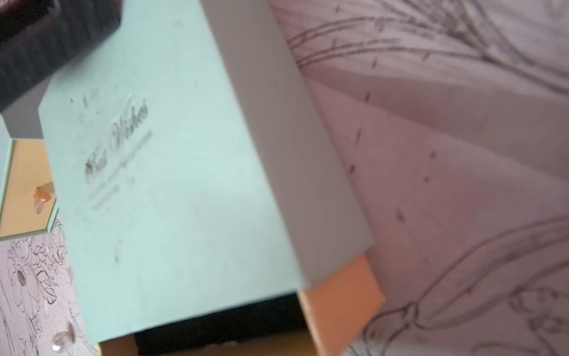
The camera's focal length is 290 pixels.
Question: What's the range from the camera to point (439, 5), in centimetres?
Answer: 7 centimetres

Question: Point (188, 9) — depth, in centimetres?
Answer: 6 centimetres

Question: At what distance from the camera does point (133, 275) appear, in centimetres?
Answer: 8 centimetres

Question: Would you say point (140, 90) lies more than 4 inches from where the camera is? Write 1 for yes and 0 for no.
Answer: 0

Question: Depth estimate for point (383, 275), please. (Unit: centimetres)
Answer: 8 centimetres

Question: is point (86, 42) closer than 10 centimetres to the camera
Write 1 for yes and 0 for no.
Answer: 1

